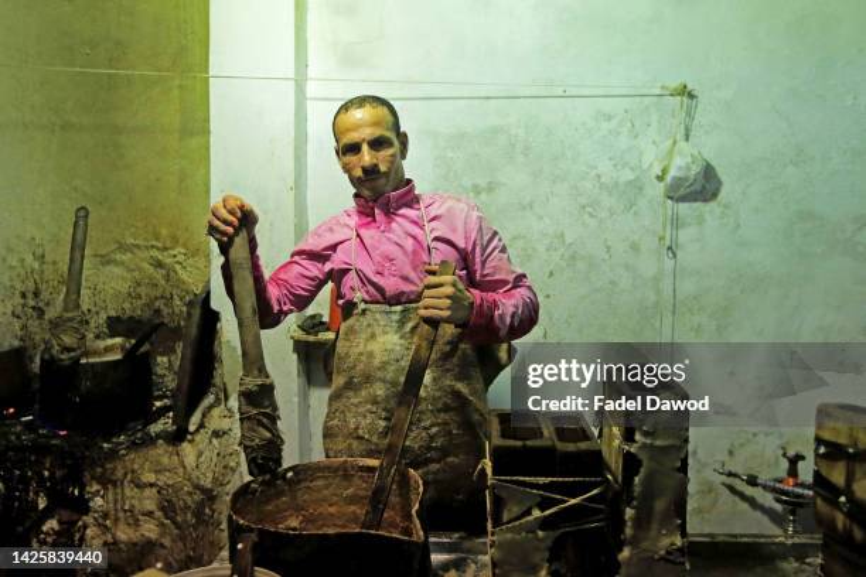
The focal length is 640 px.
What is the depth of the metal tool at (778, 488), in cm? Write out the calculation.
Edges: (721, 464), (797, 532)
Physical size parallel to the image plane: about 23.6 cm
Size in the image = sqrt((797 - 721)^2 + (532 - 464)^2) = 102 px
Distance = focal length * physical size / size in the image = 640 * 23.6 / 102 = 148.1 cm
